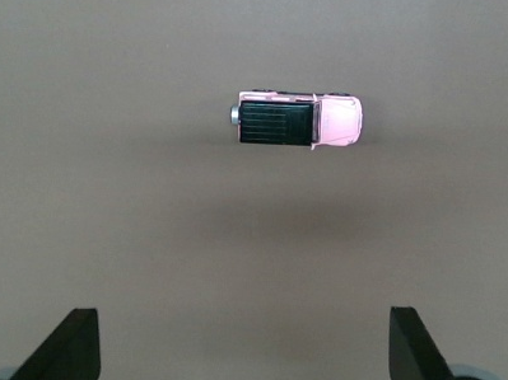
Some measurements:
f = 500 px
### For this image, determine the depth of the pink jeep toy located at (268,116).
0.475 metres.

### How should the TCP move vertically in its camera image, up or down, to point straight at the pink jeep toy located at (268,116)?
Up.

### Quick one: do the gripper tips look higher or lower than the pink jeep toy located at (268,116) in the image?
Lower.

